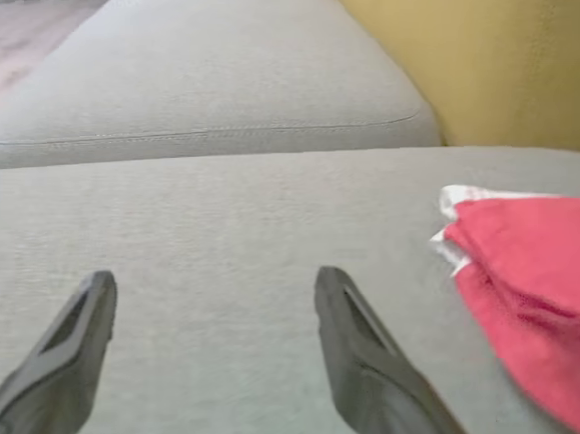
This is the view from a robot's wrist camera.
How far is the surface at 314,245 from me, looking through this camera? Approximately 28 cm.
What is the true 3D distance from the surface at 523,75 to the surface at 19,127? Approximately 53 cm.
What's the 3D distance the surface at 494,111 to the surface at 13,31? Approximately 271 cm.
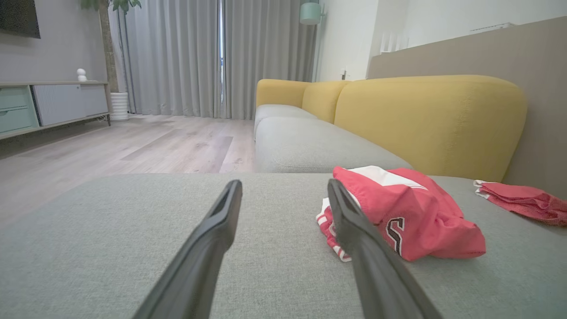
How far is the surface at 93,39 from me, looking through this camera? Approximately 252 cm.
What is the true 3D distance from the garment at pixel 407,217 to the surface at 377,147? Approximately 76 cm.
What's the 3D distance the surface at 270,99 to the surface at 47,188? Approximately 231 cm.
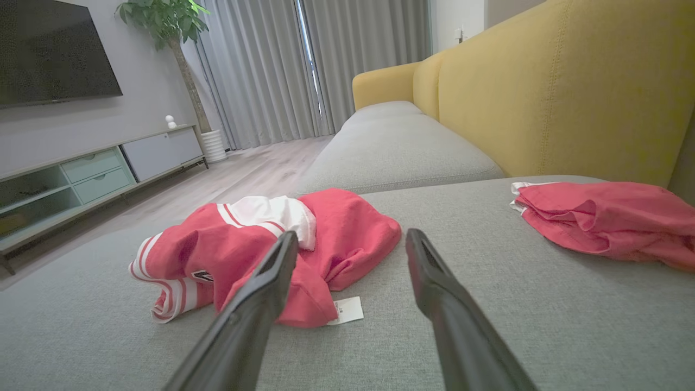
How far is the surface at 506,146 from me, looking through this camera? Approximately 66 cm.
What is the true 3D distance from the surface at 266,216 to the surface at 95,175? Approximately 232 cm.
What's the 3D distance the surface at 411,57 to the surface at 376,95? Approximately 105 cm.
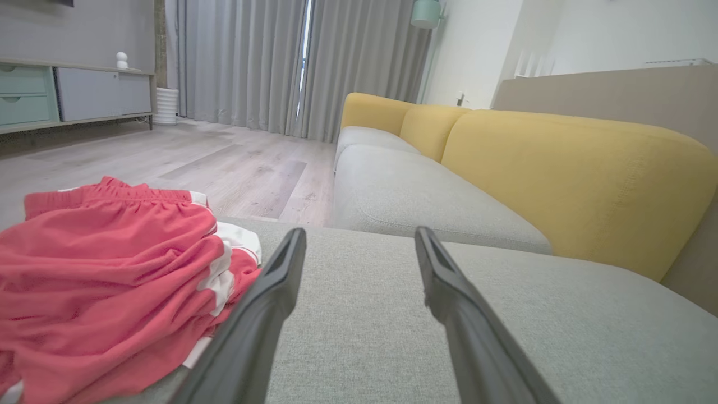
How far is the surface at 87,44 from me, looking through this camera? Approximately 197 cm.
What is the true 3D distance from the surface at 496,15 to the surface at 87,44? Approximately 305 cm.
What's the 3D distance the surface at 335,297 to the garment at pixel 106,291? Approximately 19 cm.
